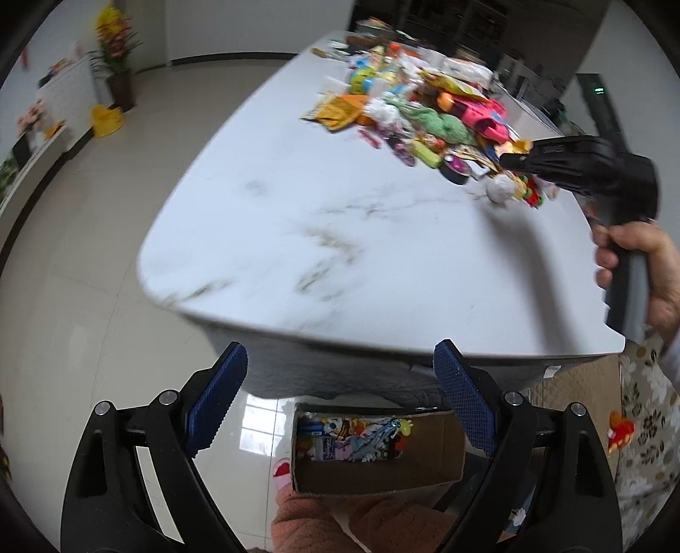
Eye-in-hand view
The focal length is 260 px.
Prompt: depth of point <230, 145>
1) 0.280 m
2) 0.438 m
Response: 1

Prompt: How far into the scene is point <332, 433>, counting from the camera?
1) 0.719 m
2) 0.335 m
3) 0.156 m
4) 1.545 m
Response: 1

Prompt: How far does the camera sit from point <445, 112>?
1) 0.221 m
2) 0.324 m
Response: 2

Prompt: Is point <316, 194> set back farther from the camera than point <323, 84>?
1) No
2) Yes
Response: 1

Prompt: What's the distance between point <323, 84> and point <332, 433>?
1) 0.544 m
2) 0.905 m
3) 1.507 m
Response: 2

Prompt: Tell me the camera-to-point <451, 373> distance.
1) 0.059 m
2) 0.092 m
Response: 2

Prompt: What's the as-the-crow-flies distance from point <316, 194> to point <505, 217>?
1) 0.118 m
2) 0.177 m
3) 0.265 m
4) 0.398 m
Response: 3

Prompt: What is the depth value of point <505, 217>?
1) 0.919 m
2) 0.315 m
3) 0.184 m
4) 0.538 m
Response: 2

